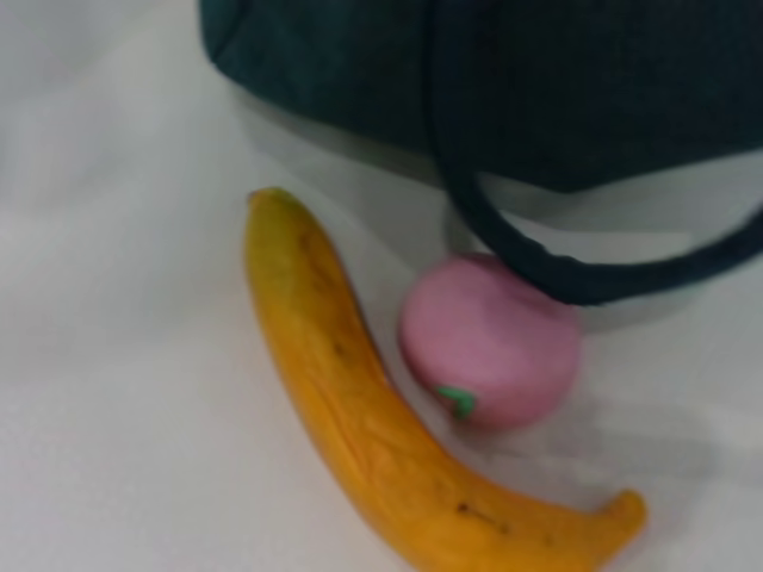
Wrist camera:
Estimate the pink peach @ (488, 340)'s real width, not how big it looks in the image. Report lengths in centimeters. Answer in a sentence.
The real width of the pink peach @ (488, 340) is roughly 7.5 centimeters.

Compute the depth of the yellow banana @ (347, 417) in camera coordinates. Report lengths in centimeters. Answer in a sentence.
The yellow banana @ (347, 417) is at a depth of 28.2 centimeters.

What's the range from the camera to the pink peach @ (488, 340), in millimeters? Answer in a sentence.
From the viewpoint of this photo, the pink peach @ (488, 340) is 285 millimeters away.

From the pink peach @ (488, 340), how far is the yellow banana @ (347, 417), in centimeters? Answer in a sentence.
The pink peach @ (488, 340) and the yellow banana @ (347, 417) are 6.3 centimeters apart.

